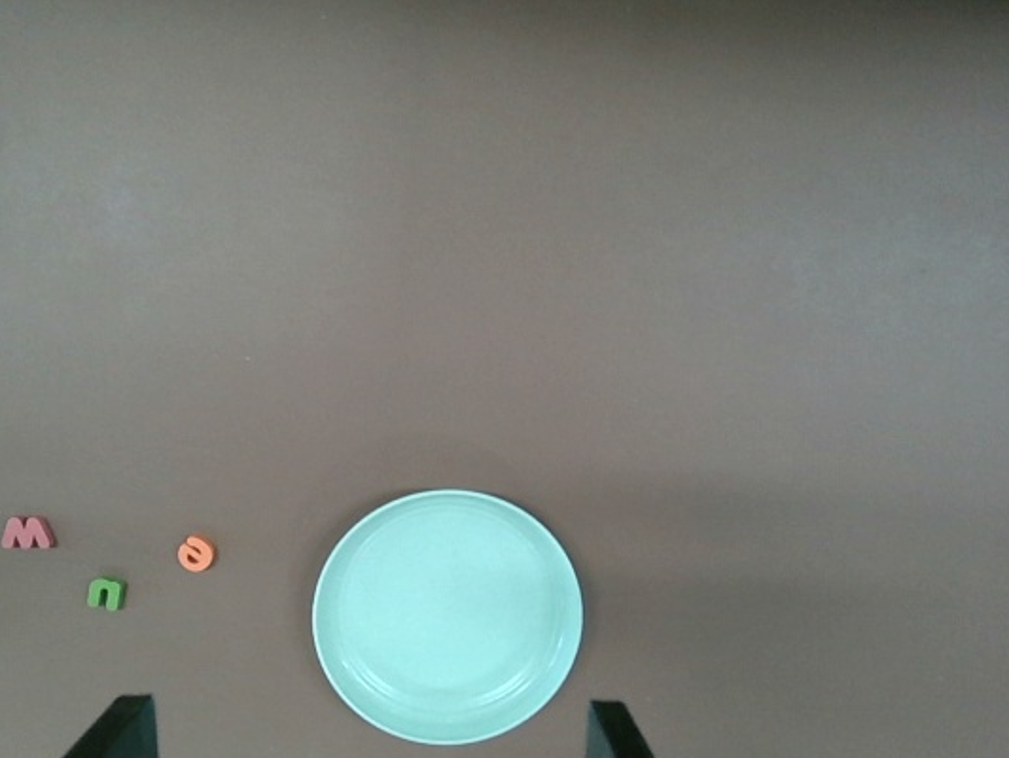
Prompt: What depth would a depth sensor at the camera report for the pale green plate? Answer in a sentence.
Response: The pale green plate sits about 556mm away.

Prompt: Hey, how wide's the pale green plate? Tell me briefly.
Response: Maybe 199mm.

